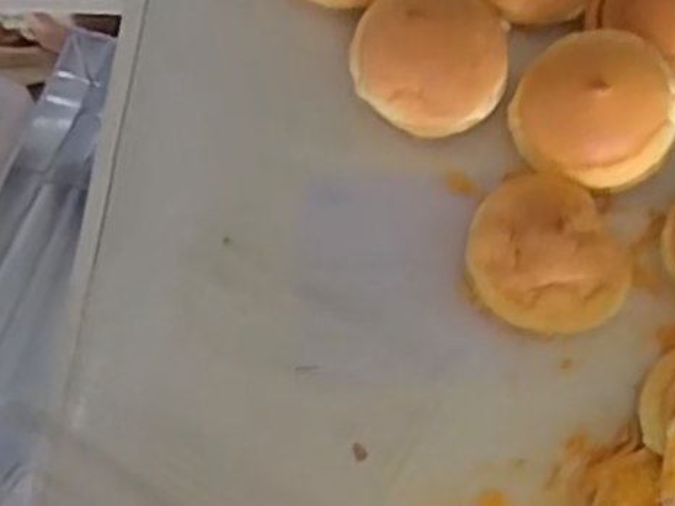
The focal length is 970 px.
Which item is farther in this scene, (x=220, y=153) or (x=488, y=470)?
(x=220, y=153)

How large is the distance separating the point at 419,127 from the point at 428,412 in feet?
0.49

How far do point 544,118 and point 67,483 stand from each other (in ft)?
0.96

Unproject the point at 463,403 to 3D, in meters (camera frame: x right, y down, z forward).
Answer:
(0.062, 0.075, 0.478)

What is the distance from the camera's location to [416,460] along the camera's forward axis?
467 millimetres

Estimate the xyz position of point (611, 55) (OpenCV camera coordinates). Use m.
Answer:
(0.136, -0.098, 0.475)

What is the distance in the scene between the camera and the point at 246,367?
0.49 meters

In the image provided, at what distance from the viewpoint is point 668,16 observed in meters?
0.51

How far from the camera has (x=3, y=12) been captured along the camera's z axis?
1479 millimetres

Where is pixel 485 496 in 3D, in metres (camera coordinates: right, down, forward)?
(0.070, 0.116, 0.458)

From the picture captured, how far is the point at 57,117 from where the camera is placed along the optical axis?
1.66 m

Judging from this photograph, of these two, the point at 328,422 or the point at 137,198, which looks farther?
the point at 137,198

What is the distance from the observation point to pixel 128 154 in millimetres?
533

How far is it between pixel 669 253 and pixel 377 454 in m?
0.18

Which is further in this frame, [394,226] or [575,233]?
[394,226]

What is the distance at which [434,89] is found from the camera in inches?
19.67

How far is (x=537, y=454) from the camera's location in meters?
0.47

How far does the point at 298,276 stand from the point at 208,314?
50 millimetres

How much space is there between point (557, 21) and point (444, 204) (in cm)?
13.0

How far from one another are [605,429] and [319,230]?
17.8 centimetres

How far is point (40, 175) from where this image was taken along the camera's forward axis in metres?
1.64
